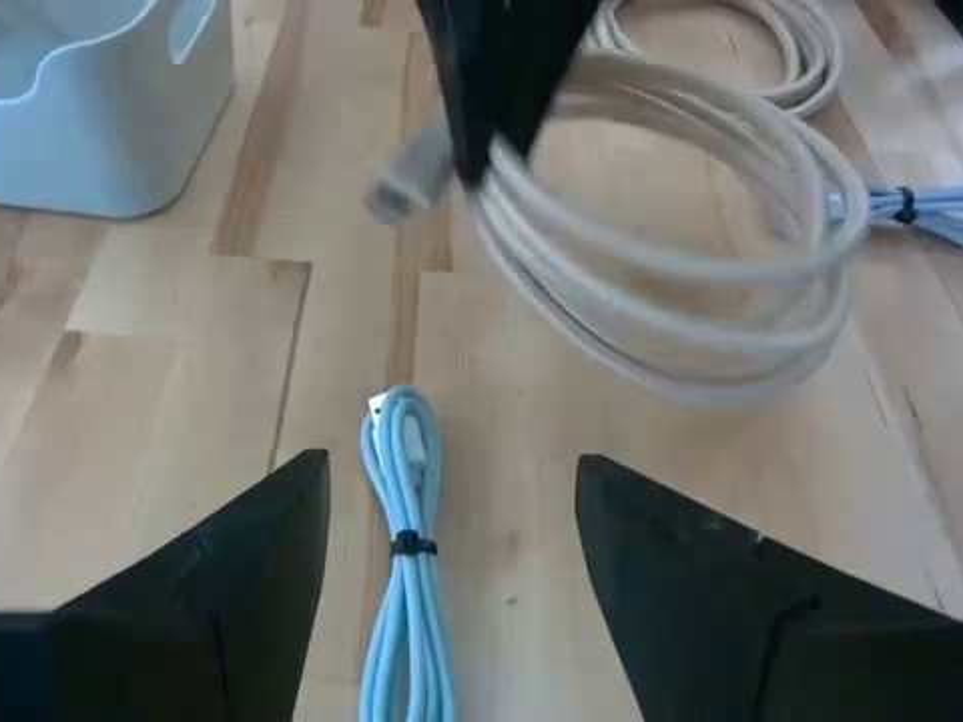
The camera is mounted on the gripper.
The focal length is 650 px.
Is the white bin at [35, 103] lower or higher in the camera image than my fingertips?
Higher.
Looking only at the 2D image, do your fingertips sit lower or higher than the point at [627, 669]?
Higher.
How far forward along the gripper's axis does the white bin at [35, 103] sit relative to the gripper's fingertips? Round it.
14 cm.
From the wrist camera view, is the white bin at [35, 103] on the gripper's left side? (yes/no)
Yes.
